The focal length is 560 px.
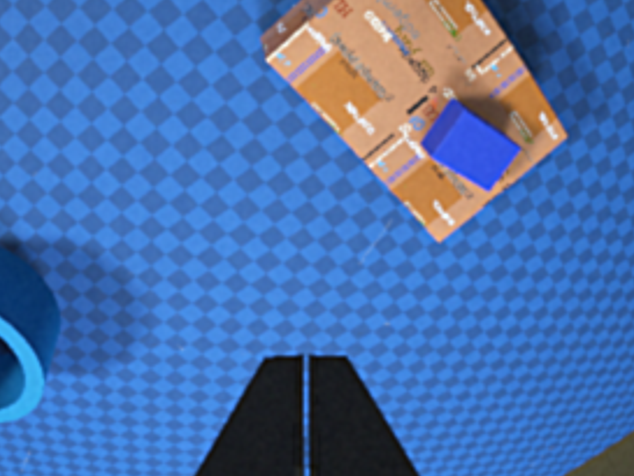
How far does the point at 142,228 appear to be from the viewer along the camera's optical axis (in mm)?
280

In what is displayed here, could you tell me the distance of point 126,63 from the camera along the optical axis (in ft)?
0.768

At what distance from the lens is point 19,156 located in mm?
248

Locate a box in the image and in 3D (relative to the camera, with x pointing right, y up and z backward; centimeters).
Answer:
(409, 70), at (3.7, 6.6, -21.4)

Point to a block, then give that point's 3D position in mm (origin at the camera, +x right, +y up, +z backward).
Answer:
(470, 145), at (61, 37, -218)

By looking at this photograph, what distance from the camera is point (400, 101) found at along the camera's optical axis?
22.0cm

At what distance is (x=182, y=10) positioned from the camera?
0.226 m

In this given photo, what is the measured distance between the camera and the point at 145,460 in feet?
1.256

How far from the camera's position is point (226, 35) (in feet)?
0.771

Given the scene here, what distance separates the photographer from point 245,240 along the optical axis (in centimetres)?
29.3
